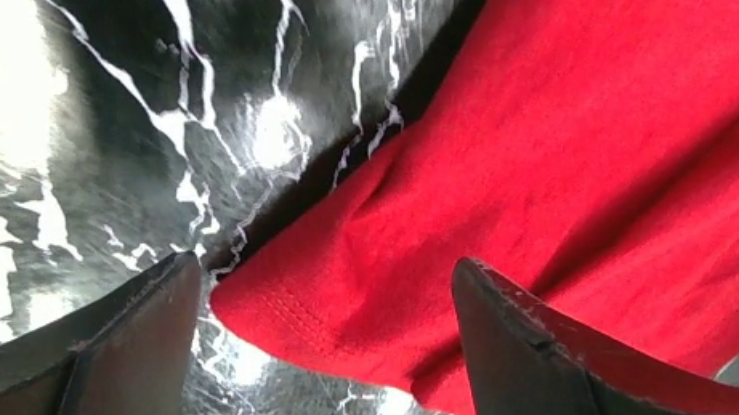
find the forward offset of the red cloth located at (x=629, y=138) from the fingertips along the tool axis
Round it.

5 centimetres

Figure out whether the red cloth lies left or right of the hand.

right

